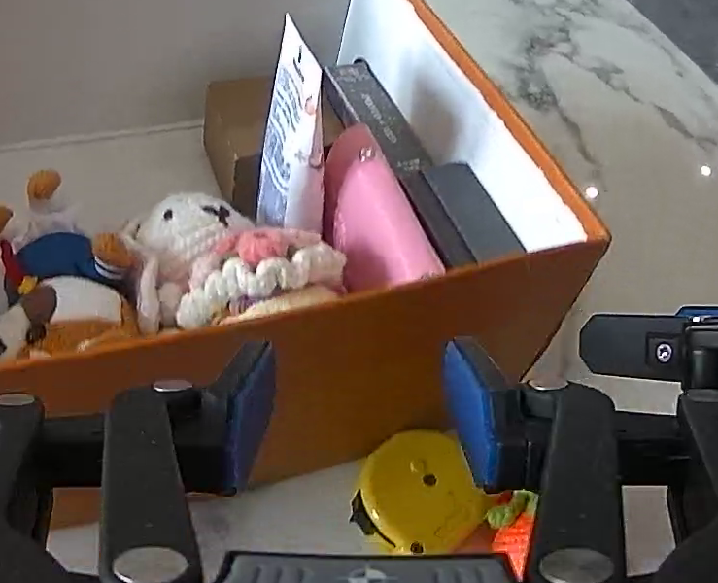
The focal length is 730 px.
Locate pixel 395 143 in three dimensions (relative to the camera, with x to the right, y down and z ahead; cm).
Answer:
(1.7, -6.8, 33.1)

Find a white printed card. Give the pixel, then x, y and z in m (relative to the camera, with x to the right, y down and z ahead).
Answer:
(290,136), at (-0.028, -0.062, 0.285)

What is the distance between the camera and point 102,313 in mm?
241

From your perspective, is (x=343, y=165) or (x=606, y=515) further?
(x=343, y=165)

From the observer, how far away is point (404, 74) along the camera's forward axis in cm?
33.7

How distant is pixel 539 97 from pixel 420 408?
0.30 metres

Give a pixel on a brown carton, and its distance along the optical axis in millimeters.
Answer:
(237, 125), 335 millimeters

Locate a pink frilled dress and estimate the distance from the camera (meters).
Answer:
(226, 257), 0.254 meters

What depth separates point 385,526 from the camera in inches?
10.20

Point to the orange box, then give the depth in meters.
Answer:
(363, 367), 0.227 meters

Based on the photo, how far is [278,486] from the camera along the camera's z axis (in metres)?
0.28

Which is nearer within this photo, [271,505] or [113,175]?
[271,505]

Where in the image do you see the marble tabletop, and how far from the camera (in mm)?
(607, 76), 531 mm

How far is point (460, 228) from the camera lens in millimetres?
278

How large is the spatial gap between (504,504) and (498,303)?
8.3 centimetres

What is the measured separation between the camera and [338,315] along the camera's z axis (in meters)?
0.20

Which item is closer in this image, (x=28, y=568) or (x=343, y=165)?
(x=28, y=568)

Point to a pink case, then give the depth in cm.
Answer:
[368, 213], 28.0 cm

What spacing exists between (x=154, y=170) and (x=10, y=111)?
85 mm

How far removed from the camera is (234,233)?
273 mm

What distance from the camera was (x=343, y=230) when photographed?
29.8 centimetres

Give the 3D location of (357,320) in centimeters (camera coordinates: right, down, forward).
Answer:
(-0.1, 0.8, 20.3)

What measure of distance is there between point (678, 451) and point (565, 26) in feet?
1.81
